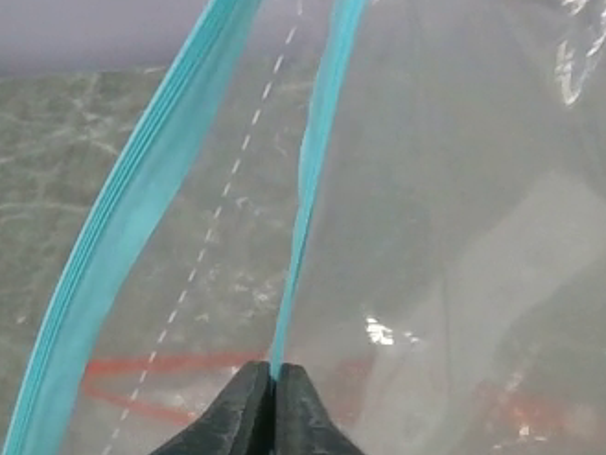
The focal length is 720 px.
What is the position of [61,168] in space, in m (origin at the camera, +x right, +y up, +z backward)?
(-0.186, 0.045, -0.562)

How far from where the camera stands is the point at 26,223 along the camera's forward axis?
0.525m

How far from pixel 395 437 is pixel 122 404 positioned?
15.2 centimetres

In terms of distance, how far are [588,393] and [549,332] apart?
0.129 feet

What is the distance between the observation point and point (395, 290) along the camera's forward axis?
0.415 metres

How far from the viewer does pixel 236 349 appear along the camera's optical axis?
0.407 meters

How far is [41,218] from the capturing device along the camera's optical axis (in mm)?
526

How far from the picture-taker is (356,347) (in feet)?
1.302

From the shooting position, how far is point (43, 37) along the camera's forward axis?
0.697 m

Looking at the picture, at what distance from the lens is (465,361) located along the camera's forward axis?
38.1cm

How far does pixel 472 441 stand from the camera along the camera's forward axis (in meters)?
0.355

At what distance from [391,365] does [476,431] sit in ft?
0.188

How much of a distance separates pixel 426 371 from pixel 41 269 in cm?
27.0

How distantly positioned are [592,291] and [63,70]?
0.545 meters

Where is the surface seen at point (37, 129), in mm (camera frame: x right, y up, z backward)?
(-219, 80, -606)

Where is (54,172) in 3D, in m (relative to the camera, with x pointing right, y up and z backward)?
(-0.191, 0.042, -0.560)

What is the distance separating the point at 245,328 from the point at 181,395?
0.177 ft

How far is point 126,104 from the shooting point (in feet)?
1.976
